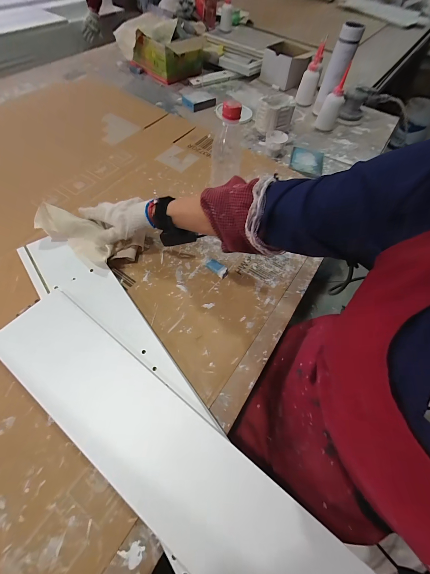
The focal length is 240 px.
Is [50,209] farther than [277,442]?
Yes

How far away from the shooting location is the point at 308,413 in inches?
13.22

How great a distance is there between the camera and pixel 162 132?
753 millimetres

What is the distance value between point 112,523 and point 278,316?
0.374 meters

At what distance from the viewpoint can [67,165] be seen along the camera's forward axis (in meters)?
0.855

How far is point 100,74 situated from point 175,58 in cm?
32.4

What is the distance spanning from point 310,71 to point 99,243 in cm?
91.3

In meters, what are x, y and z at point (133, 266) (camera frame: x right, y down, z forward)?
(-0.163, -0.040, 0.481)

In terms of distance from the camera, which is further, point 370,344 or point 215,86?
point 215,86

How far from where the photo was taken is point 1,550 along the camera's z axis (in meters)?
0.276

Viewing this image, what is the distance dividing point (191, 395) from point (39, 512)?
0.222 metres

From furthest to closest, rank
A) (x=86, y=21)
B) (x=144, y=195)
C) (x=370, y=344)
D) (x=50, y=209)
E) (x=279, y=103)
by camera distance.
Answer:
(x=86, y=21), (x=279, y=103), (x=144, y=195), (x=50, y=209), (x=370, y=344)

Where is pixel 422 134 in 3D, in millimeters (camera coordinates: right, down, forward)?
(1720, -1269, 1994)

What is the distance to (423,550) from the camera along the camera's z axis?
0.163 metres

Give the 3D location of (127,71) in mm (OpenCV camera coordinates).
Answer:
(-340, -837, 932)

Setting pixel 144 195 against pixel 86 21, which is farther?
pixel 86 21

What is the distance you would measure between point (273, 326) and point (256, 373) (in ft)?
0.300

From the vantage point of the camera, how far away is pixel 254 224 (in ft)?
1.025

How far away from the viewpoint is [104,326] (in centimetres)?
39.0

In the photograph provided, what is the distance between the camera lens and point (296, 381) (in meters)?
0.369

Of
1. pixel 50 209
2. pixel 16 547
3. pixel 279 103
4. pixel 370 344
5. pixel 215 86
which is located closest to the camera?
pixel 370 344

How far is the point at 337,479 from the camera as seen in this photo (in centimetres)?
29.8

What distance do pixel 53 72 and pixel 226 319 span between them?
3.642 ft
